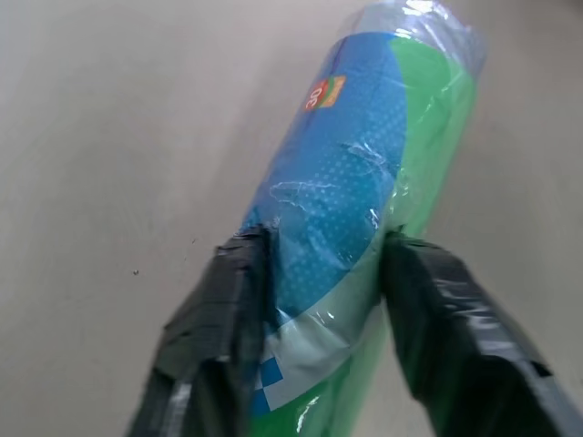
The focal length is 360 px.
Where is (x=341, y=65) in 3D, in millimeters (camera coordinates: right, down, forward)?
(16, -46, 108)

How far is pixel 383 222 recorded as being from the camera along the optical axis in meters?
0.089

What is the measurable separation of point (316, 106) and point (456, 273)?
0.061 m

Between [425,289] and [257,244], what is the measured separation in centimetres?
3.7

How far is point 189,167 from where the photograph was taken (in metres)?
0.147

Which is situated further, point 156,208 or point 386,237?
point 156,208

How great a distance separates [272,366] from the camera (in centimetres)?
7.9

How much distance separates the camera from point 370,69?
0.332 ft

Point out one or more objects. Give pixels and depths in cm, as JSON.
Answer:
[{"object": "bottle", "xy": [364, 191], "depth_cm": 8.7}]

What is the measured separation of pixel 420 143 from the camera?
0.315ft

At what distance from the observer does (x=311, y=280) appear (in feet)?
0.267

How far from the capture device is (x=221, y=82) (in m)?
0.158

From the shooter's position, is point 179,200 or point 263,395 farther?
point 179,200

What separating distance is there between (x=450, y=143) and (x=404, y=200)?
0.032 metres

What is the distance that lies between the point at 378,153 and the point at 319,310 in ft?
0.137

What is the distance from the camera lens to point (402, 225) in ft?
0.312

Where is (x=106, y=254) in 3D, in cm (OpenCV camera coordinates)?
(-6.9, 1.4, 13.6)
